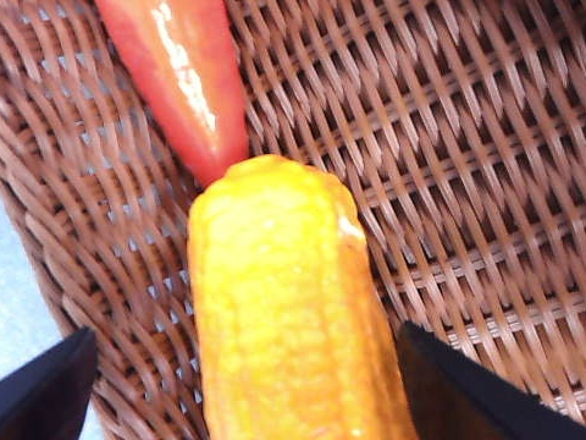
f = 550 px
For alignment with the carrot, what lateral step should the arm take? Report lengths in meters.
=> Left 0.021 m
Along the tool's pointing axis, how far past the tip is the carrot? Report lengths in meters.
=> Approx. 0.036 m
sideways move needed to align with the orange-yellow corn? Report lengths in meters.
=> Right 0.008 m
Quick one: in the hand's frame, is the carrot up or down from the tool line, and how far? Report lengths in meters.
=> Up 0.063 m
